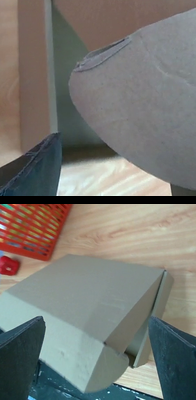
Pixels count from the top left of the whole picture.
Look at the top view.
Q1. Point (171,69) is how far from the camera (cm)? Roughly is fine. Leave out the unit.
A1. 8

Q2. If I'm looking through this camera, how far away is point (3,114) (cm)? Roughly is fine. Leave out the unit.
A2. 24

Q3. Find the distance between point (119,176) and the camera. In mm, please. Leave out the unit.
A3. 288

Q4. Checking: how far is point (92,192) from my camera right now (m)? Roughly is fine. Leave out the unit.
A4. 0.27

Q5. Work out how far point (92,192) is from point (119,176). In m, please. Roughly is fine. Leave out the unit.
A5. 0.03

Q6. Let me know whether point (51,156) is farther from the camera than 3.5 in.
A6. Yes

